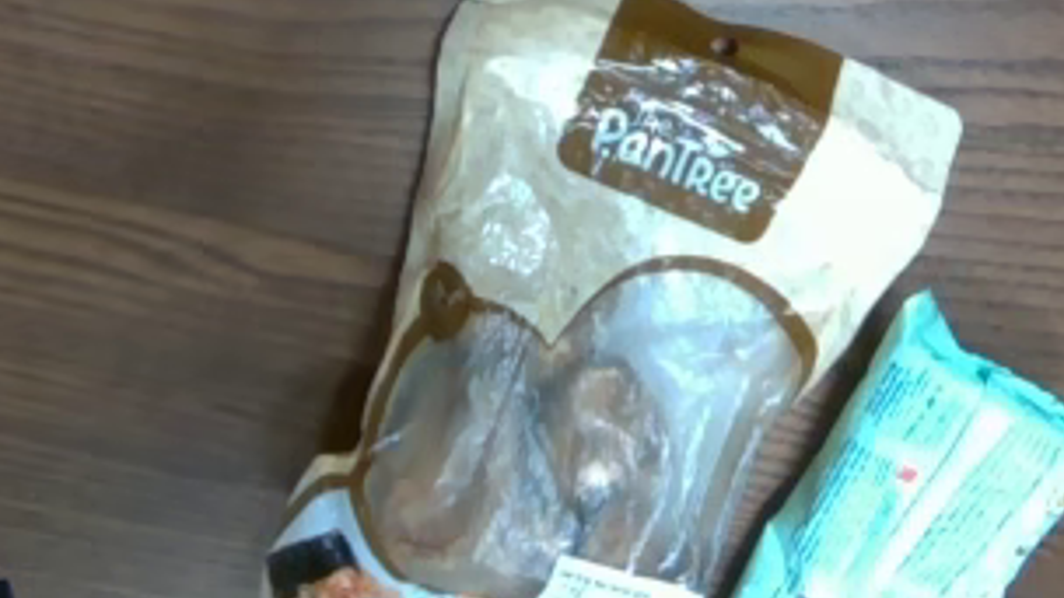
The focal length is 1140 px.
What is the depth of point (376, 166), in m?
0.346
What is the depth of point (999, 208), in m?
0.362
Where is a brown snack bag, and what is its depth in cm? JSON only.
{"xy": [684, 173], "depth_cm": 33.7}
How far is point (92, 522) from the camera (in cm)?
35.0
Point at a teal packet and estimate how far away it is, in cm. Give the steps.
Position in the image: (946, 477)
Edges: (811, 466), (1005, 585)
Apparent span = √((1005 - 811)² + (585 - 466)²) = 228 px
Actual span ≈ 7.1 cm
Depth = focal length × actual span / apparent span = 1140 × 7.1 / 228 = 35.5 cm
